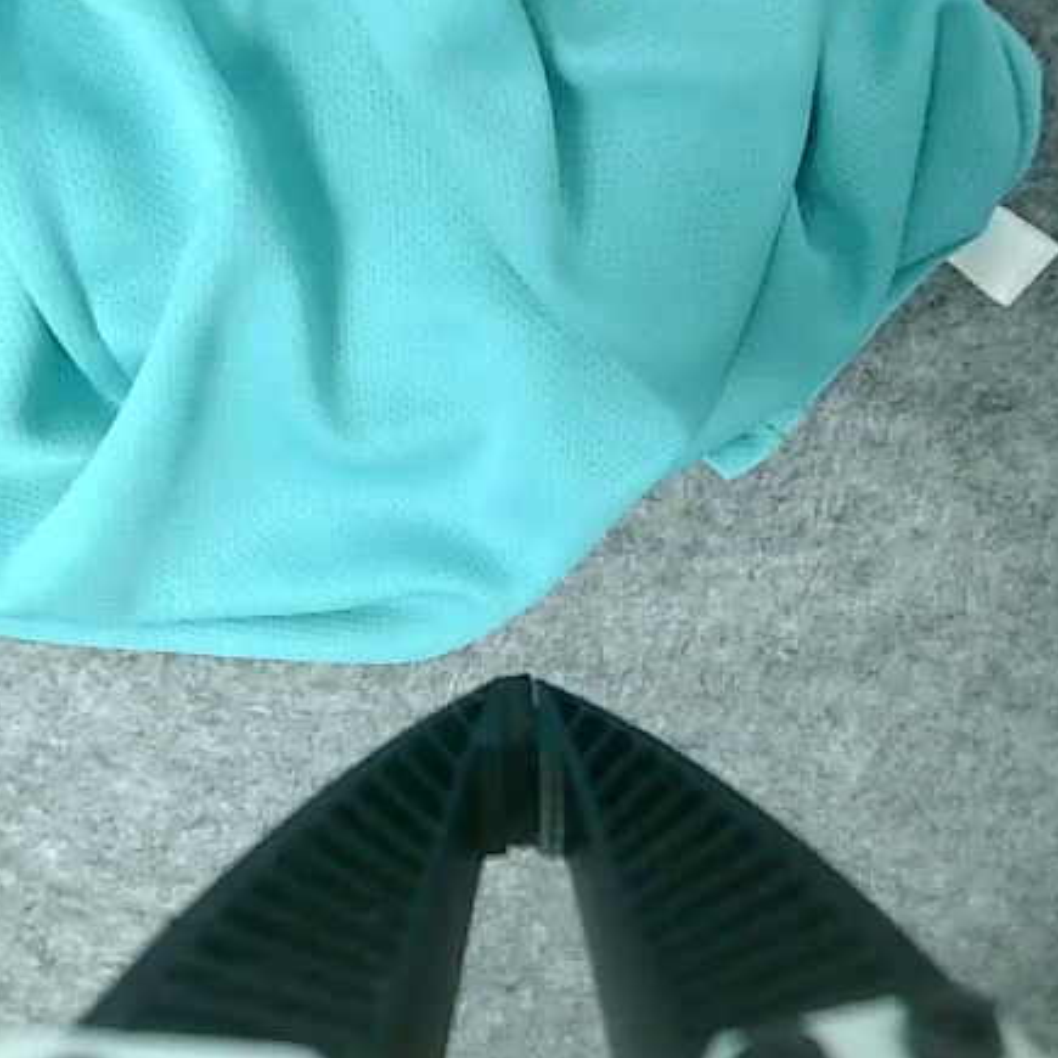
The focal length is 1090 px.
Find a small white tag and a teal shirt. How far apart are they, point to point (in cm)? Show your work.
Small white tag: pixel (1005, 256), depth ≈ 17.4 cm
Teal shirt: pixel (312, 300), depth ≈ 16.3 cm
Offset across the image ≈ 10.7 cm
Depth offset = 17.4 - 16.3 = 1.1 cm
Straight-line distance = √(offset across the image² + depth offset²) = √(10.7² + 1.1²) = 10.8 cm
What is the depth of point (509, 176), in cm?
14.7
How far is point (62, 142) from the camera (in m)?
0.161
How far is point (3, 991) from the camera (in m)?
0.242
